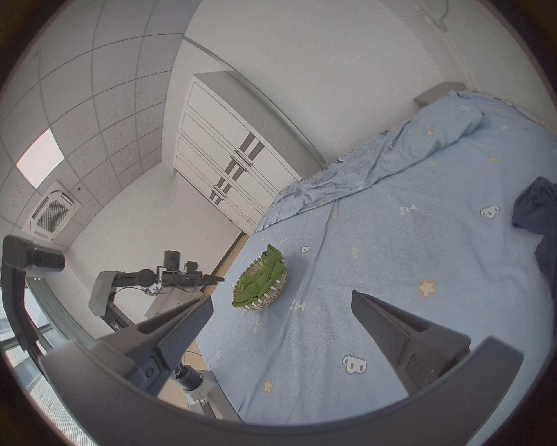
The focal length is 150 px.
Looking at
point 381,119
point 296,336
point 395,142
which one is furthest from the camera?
point 381,119

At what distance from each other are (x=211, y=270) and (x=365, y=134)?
3.867 meters

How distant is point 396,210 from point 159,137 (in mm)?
3881

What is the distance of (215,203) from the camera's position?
93.23 inches

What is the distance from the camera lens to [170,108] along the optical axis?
71.30 inches

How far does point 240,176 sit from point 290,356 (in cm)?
170.6

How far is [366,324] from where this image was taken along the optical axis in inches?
2.73

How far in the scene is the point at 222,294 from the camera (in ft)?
2.900

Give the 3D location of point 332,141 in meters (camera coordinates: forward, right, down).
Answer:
(1.434, 0.587, -0.875)

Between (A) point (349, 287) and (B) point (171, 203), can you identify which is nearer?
(A) point (349, 287)

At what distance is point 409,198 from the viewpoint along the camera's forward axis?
365 mm

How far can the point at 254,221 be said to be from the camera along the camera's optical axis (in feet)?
7.366

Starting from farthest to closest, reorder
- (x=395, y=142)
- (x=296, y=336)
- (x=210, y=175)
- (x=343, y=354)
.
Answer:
(x=210, y=175) → (x=395, y=142) → (x=296, y=336) → (x=343, y=354)

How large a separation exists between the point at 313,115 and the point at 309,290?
160.4cm

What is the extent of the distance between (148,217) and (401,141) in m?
4.129

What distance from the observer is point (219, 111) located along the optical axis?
1.158m

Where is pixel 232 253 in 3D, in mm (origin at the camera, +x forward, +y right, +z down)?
(3823, -1201, 786)

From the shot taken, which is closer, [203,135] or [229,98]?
[229,98]

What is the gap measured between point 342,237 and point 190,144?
6.599ft

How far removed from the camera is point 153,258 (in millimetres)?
2646

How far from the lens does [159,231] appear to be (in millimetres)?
2848

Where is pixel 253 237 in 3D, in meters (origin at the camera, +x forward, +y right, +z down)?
(1.308, -0.215, 0.125)

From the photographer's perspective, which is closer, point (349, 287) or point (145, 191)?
point (349, 287)
